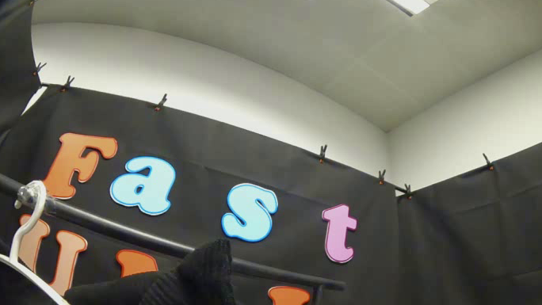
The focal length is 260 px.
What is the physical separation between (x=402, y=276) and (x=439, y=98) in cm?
209.3

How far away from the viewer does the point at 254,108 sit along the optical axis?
2.02m

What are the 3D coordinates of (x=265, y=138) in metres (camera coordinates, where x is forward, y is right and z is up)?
(1.207, -0.028, 0.078)

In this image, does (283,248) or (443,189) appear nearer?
(283,248)

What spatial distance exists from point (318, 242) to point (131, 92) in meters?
1.58

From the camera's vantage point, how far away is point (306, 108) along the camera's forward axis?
2.29m

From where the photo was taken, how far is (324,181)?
1176 millimetres

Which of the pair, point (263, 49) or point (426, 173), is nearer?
point (426, 173)

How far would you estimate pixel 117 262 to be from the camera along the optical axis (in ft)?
2.18

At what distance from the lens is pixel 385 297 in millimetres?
896

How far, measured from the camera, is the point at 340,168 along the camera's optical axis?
1.26 metres

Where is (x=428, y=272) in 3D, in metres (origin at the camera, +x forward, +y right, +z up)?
(0.873, 0.736, -0.577)

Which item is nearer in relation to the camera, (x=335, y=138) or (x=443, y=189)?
(x=443, y=189)

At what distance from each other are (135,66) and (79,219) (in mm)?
1857

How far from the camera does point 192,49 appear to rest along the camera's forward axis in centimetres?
202.4

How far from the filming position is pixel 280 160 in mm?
1161

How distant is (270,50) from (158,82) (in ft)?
3.63
